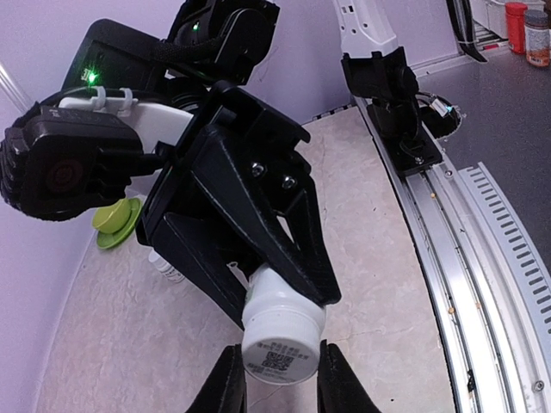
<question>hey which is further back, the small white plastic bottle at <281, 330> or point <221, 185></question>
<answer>Farther: point <221, 185></answer>
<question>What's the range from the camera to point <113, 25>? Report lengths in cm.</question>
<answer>15 centimeters.</answer>
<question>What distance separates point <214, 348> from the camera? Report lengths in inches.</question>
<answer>Its depth is about 13 inches.</answer>
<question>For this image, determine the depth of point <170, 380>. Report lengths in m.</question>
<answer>I'd say 0.33 meters.</answer>
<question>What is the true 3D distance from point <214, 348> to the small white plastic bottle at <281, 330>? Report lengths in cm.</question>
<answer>It's about 30 centimeters.</answer>
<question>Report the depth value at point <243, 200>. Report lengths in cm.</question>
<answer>Roughly 11 centimeters.</answer>
